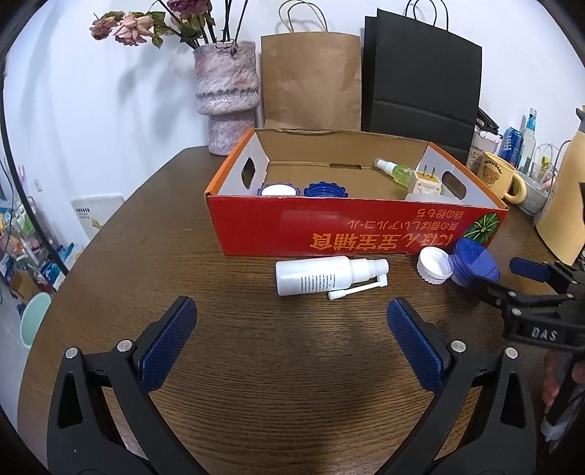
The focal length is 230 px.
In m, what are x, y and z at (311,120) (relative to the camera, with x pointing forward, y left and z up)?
(0.415, -0.041, 0.223)

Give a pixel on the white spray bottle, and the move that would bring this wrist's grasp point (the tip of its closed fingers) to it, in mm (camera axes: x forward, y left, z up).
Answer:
(322, 274), offset (38, -24, 2)

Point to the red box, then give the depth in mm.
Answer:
(347, 227), 187 mm

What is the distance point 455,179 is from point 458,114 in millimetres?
196

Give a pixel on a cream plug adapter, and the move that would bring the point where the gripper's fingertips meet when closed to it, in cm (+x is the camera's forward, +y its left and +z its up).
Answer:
(426, 185), offset (11.7, -17.4, 9.4)

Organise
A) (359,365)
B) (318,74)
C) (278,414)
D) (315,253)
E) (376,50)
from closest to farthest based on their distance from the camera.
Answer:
1. (278,414)
2. (359,365)
3. (315,253)
4. (376,50)
5. (318,74)

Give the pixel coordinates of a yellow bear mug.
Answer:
(499, 175)

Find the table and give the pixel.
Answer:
(256, 384)

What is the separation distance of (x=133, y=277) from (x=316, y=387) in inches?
7.97

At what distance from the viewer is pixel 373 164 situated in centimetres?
37.7

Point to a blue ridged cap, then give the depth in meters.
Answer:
(325,190), 0.279 meters

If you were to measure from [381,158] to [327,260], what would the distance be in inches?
11.03

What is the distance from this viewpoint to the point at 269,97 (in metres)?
0.410

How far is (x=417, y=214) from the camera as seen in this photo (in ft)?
0.577

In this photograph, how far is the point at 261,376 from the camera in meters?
0.129

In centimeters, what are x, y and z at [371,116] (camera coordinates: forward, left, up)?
(36.3, -15.0, 21.6)

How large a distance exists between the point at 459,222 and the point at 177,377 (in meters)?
0.281

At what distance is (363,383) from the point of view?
0.123m

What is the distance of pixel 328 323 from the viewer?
162mm

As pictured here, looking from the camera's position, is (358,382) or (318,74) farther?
(318,74)

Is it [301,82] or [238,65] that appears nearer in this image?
[238,65]

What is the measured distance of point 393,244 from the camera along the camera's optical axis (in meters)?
0.201

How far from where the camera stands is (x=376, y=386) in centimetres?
12.0
